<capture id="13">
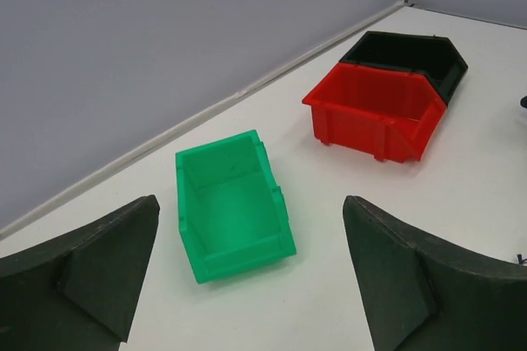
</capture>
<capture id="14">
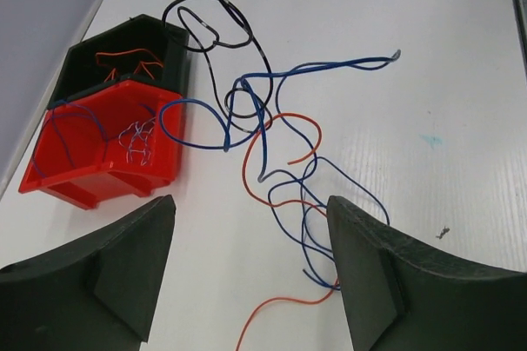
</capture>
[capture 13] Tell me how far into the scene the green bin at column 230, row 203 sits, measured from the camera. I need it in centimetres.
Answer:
The depth is 49 cm.
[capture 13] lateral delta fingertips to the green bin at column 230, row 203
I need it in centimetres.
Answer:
4 cm to the left, more or less.
